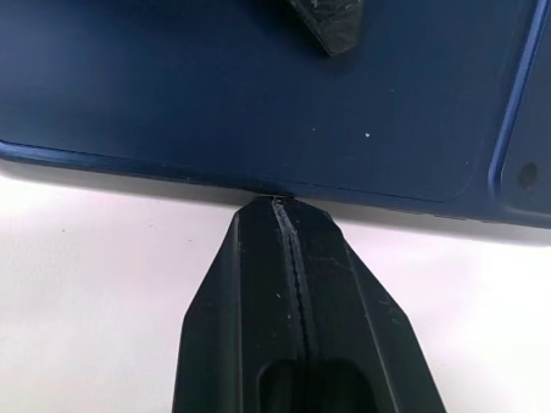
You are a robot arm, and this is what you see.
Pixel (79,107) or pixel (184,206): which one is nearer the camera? pixel (79,107)
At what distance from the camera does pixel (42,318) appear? 104 mm
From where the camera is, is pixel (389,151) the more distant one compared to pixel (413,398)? yes
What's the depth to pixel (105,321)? 108 mm
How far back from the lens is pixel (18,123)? 80 mm
